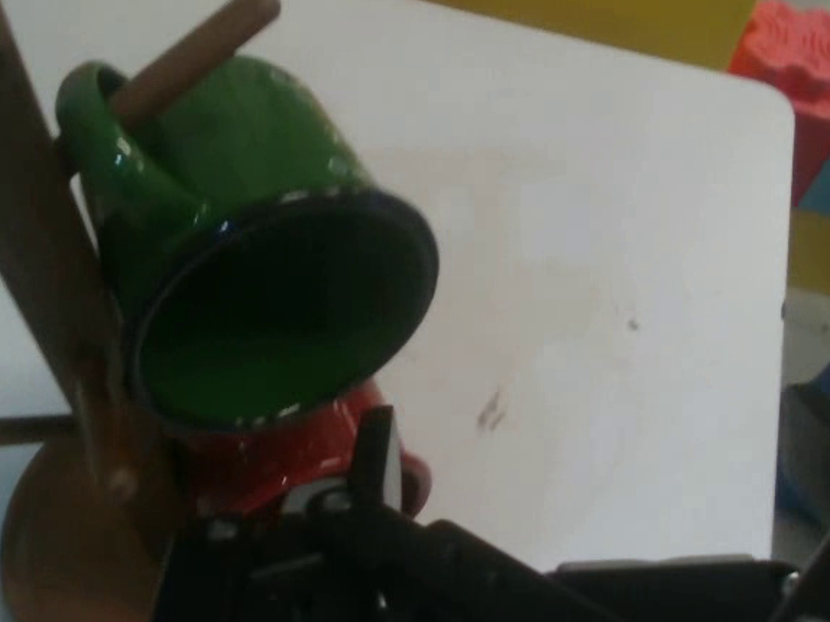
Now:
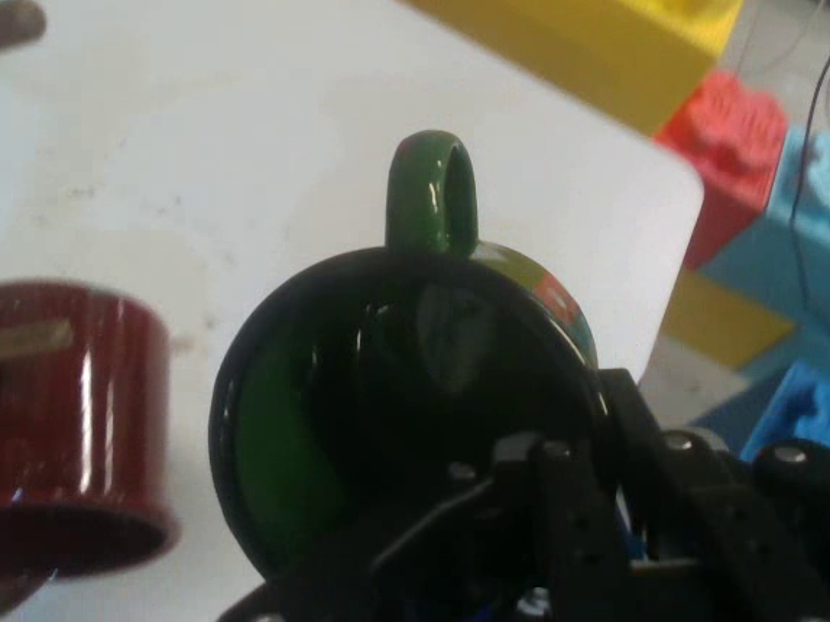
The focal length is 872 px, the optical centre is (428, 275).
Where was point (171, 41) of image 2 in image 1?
hidden
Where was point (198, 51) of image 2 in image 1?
hidden
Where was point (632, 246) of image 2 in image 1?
[736, 173]
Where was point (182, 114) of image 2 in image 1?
hidden
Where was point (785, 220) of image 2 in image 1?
out of view
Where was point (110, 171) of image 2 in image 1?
hidden
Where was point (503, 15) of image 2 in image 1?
[541, 2]
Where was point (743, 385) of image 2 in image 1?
out of view
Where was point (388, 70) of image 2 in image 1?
[455, 69]
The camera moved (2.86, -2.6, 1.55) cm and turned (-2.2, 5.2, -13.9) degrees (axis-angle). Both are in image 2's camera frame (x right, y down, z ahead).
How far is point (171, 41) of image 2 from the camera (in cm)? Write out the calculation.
In image 1: hidden, so can't triangulate
Estimated depth ≈ 54.7 cm
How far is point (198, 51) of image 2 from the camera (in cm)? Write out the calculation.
In image 1: hidden, so can't triangulate
Estimated depth ≈ 55.0 cm
